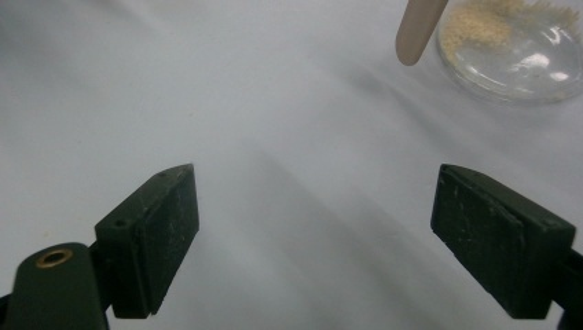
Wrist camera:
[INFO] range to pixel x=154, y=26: 0.20 m
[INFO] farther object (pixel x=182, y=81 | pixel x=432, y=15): pixel x=182, y=81
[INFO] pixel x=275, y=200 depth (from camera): 0.14 m
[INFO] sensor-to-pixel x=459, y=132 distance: 0.14 m
